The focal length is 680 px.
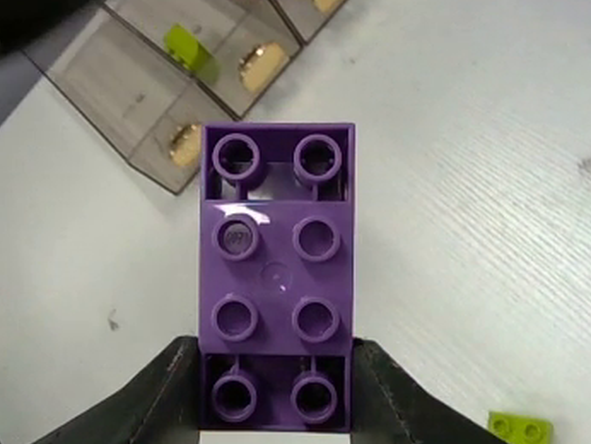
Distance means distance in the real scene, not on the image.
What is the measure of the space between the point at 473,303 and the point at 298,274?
0.295m

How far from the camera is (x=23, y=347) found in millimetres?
555

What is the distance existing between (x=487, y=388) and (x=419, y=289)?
0.074 metres

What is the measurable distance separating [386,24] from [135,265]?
0.268m

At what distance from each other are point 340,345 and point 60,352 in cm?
45.5

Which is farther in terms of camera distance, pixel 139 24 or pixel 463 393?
pixel 139 24

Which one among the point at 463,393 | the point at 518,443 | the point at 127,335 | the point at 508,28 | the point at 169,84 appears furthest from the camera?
the point at 169,84

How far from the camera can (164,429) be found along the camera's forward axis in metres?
0.099

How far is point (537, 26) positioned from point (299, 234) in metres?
0.387

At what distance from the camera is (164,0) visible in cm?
63.3

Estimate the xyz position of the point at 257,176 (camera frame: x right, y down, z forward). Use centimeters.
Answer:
(-0.8, -0.9, 14.2)

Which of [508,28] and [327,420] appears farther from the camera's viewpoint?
[508,28]

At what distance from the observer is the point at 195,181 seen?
53.8 centimetres

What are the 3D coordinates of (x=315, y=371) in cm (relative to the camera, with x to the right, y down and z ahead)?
(0.4, 3.0, 13.4)

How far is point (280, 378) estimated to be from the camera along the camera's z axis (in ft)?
0.449

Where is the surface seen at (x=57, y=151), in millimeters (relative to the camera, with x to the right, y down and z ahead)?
(-223, -66, 625)

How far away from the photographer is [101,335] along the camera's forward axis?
0.522m

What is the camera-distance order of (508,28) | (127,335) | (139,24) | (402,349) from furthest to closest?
1. (139,24)
2. (127,335)
3. (508,28)
4. (402,349)

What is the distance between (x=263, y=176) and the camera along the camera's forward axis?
0.145 m

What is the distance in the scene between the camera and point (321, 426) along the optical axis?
0.448 feet

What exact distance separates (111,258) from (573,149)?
0.353 metres

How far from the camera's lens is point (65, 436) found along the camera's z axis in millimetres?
88

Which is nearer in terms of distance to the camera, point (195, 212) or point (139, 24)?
point (195, 212)
